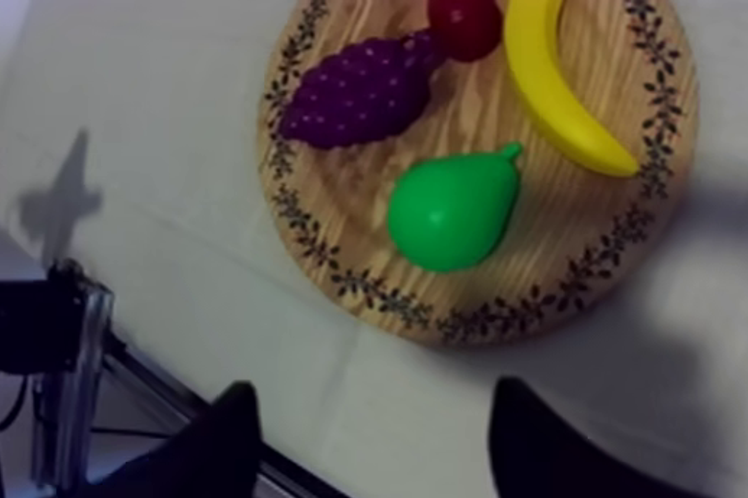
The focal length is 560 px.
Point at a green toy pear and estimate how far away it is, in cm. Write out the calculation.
Position in the image: (455, 192)
Opposite edges: (387, 226), (515, 200)
Apparent size = sqrt((515 - 387)^2 + (226 - 200)^2) = 131 px
True size: about 7.5 cm
Distance from the camera = focal length * true size / apparent size = 560 * 7.5 / 131 = 32.1 cm
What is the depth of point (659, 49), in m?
0.28
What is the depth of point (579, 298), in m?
0.30
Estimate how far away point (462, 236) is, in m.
0.30
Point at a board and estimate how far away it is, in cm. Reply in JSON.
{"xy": [589, 220], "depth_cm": 30.6}
